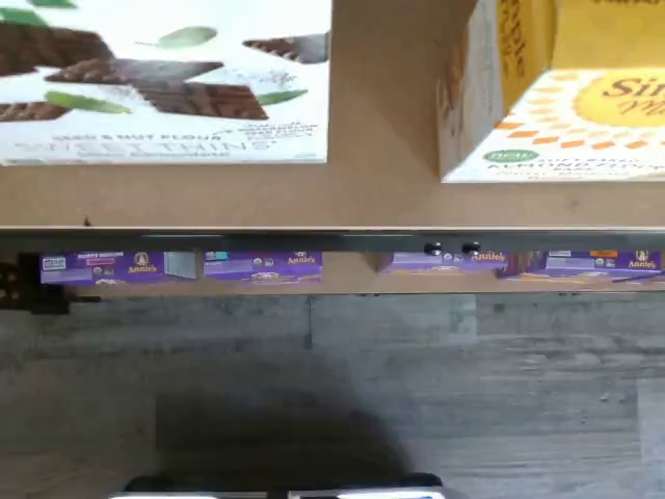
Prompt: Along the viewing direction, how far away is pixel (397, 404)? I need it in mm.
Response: 988 mm

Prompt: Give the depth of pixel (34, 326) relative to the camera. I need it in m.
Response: 0.992 m

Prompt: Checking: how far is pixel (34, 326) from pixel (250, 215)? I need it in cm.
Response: 84.7 cm

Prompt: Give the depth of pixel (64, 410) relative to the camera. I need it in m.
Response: 0.982 m

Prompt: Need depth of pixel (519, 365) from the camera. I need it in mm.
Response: 997 mm

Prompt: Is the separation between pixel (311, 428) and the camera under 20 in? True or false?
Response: False

